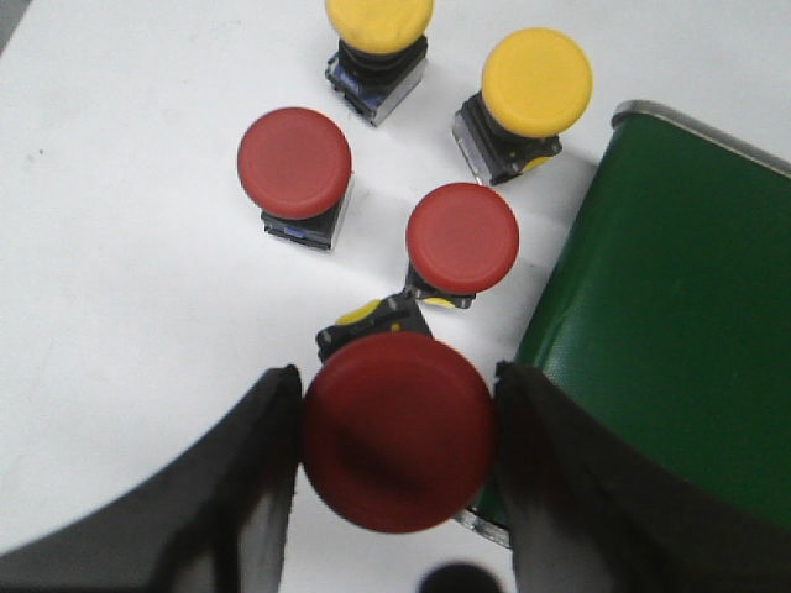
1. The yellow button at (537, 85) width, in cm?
Probably around 3.8 cm.
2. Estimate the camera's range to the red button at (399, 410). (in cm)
Estimated at 11.2 cm.
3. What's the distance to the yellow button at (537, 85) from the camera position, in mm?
It's about 211 mm away.
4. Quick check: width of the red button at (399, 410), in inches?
About 1.4 in.
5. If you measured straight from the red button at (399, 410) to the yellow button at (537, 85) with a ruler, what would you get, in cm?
Somewhere around 14.2 cm.
